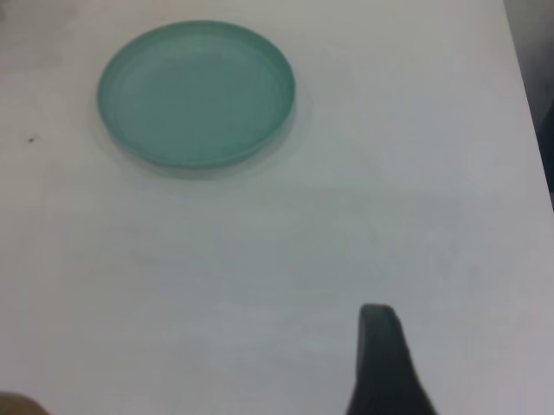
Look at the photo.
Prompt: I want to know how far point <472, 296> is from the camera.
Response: 45 cm

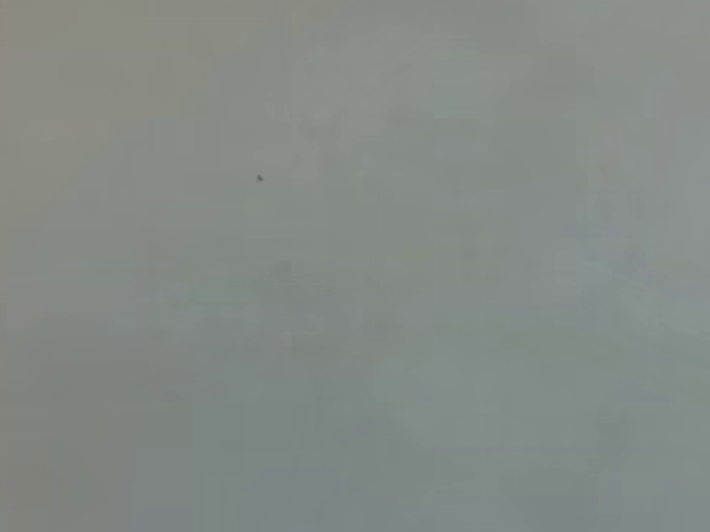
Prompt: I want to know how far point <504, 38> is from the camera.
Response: 58 cm

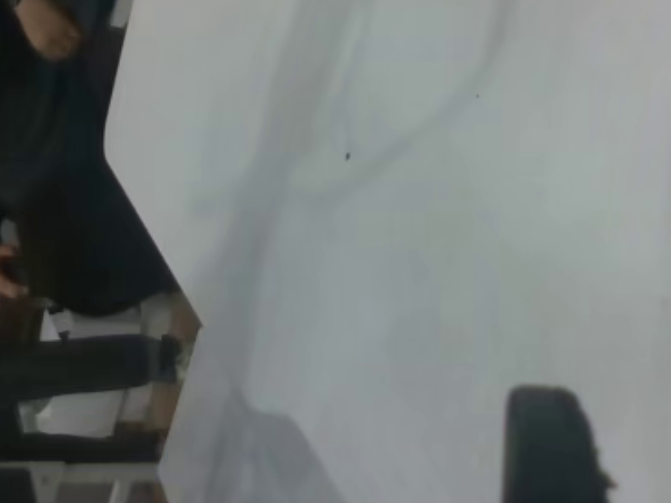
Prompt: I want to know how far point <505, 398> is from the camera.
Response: 41 cm

